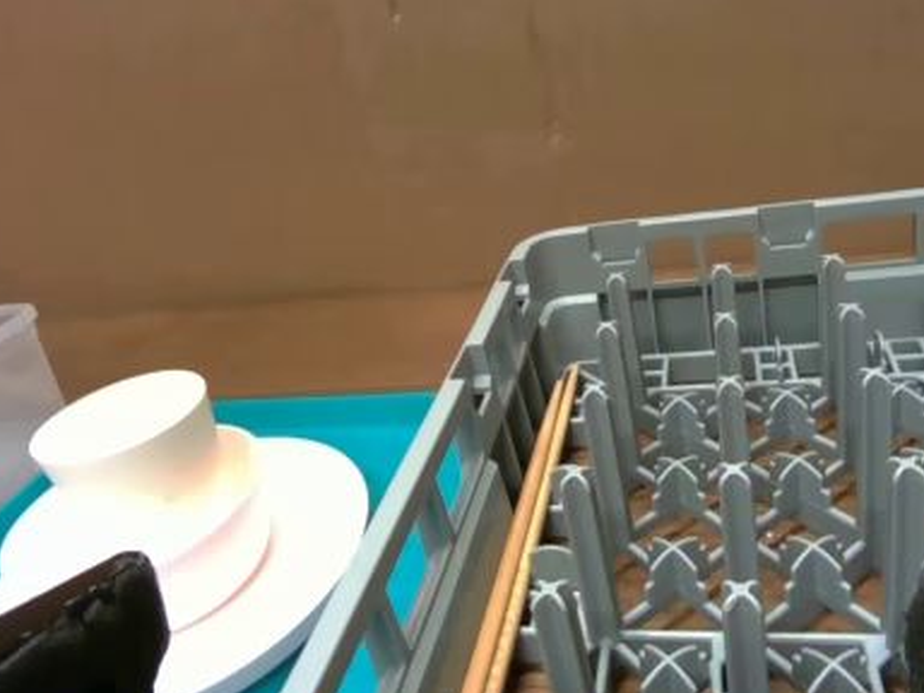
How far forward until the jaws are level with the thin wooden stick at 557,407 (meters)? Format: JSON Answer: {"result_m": 0.300}
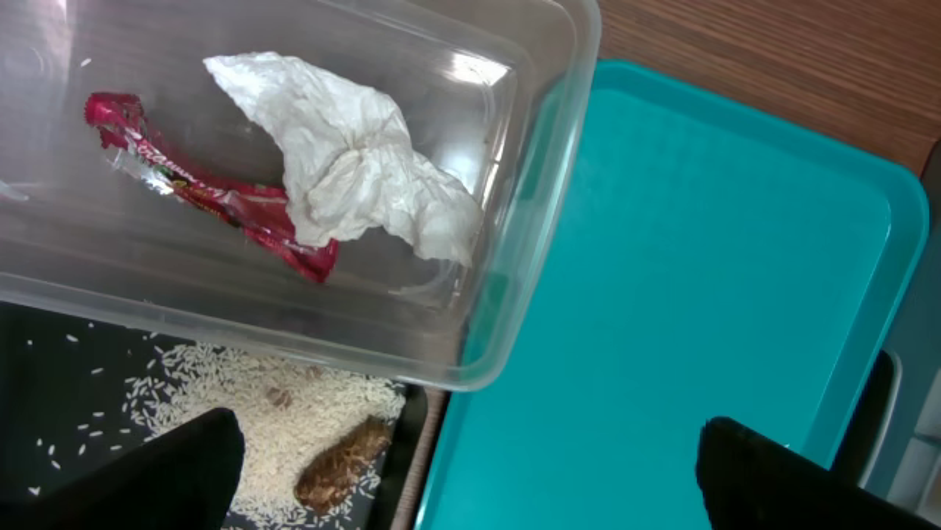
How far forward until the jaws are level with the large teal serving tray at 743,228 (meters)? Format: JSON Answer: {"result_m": 0.247}
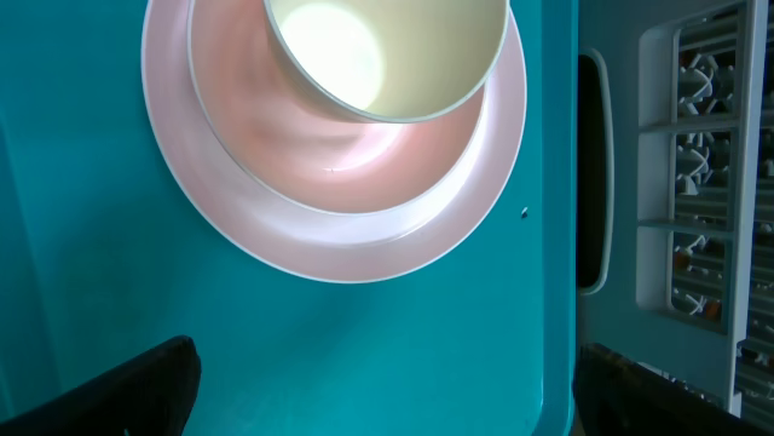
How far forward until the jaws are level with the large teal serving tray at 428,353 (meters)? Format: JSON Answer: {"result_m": 0.112}
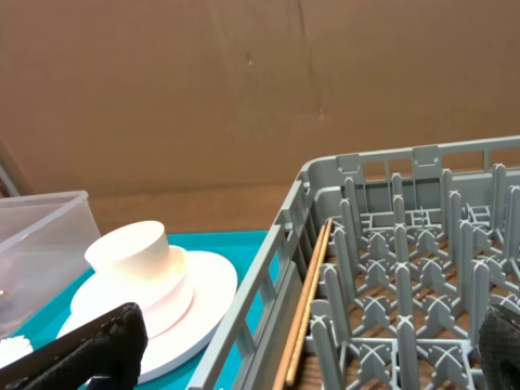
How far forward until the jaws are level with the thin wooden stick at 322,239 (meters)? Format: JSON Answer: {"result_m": 0.296}
